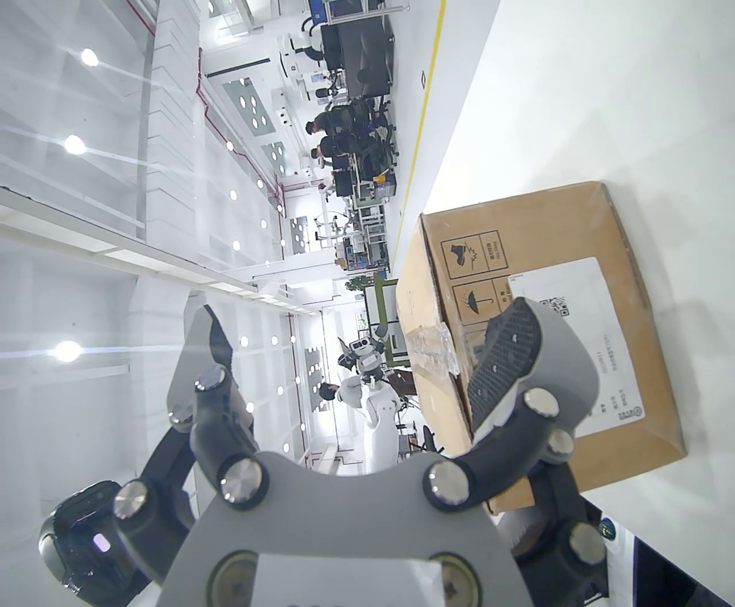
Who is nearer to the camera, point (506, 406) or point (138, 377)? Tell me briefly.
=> Of point (506, 406) and point (138, 377), nearest the camera position is point (506, 406).
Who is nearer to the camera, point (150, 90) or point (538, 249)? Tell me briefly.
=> Of point (150, 90) and point (538, 249), nearest the camera position is point (538, 249).
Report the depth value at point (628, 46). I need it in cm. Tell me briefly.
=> From where the picture was taken, point (628, 46) is about 16.3 cm away.
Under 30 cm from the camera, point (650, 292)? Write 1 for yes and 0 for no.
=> 1
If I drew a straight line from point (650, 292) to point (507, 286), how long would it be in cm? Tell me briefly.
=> The distance from point (650, 292) to point (507, 286) is 11.1 cm.
